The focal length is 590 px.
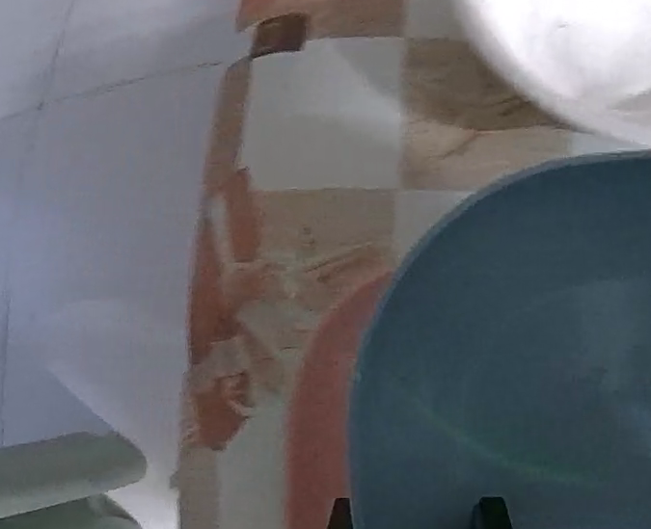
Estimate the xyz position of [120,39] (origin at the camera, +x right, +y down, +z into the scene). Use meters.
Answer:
(-0.341, -0.375, 0.882)

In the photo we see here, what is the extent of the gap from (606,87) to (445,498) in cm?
15.4

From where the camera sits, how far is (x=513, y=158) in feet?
0.62

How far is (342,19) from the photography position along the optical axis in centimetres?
22.0

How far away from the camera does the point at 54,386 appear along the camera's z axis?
2.781 feet

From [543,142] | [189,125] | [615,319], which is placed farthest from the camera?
[189,125]

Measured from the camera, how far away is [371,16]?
0.711ft

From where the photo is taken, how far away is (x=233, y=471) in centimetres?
20.2

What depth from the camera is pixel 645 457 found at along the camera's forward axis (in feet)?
0.41

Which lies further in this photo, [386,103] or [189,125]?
[189,125]

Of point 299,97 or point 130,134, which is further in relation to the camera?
point 130,134

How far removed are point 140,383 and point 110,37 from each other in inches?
21.97

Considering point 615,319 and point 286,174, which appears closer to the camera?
point 615,319

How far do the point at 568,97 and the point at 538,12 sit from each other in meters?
0.04

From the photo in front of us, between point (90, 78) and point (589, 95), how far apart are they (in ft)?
2.91

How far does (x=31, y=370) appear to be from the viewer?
0.86 metres

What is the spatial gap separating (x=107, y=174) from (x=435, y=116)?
0.76m

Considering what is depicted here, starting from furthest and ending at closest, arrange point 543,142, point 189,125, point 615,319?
point 189,125 → point 543,142 → point 615,319

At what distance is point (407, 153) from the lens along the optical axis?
0.654 feet

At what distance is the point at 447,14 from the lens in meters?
0.21

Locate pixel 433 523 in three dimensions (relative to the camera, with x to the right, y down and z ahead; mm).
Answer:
(22, 55, 117)

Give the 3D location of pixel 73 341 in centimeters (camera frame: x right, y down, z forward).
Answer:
(-38.8, 10.3, 84.8)

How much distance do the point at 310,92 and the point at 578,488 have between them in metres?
0.16
